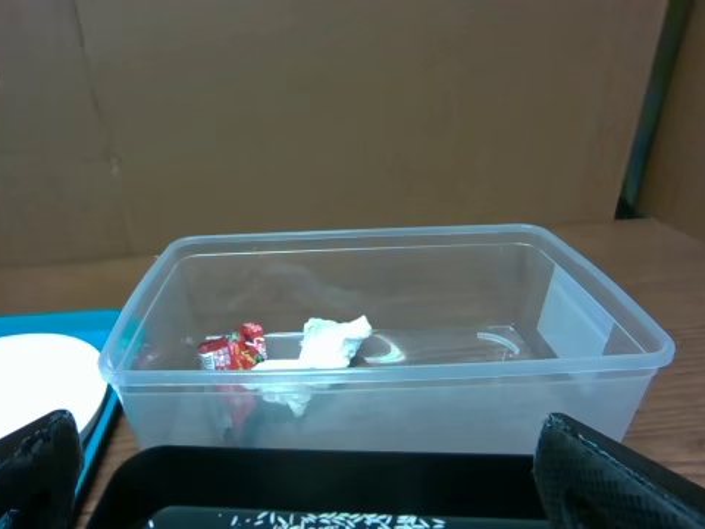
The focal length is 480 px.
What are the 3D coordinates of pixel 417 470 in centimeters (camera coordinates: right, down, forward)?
(3.3, 10.7, 25.1)

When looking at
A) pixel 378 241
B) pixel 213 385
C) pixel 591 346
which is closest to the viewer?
pixel 213 385

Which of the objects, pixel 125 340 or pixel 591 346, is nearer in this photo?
pixel 125 340

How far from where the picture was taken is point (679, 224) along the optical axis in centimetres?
61.0

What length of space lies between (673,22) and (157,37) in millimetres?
574

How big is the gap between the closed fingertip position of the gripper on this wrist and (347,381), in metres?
0.15

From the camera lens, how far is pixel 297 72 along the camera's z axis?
0.52 m

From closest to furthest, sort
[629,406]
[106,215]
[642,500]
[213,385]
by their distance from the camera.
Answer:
[642,500], [213,385], [629,406], [106,215]

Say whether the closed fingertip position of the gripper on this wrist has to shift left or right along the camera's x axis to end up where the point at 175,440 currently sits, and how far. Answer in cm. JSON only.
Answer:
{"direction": "left", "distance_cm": 9.3}

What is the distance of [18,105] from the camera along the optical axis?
0.49 m

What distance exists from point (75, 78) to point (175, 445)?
1.392 feet

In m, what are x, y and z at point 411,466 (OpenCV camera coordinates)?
(0.030, 0.105, 0.251)

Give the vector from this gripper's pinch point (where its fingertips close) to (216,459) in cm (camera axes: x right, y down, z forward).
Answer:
(-6.4, 7.1, 15.8)

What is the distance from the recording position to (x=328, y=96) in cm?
53.7

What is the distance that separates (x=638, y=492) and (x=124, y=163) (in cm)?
57.5

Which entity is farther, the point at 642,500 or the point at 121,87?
the point at 121,87

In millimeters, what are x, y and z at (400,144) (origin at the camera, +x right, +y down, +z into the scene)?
(56, -142, 574)

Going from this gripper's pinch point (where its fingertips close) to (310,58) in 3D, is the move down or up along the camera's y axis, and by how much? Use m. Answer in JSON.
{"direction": "up", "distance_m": 0.260}

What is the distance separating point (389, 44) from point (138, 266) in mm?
386

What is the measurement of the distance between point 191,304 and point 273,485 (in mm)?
187

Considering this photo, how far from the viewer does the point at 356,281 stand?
41.8cm

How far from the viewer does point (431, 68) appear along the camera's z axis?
0.54 metres

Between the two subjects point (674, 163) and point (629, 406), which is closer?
point (629, 406)

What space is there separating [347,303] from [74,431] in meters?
0.34

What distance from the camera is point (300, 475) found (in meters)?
0.26

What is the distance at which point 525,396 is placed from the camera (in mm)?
258

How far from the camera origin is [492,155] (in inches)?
23.51
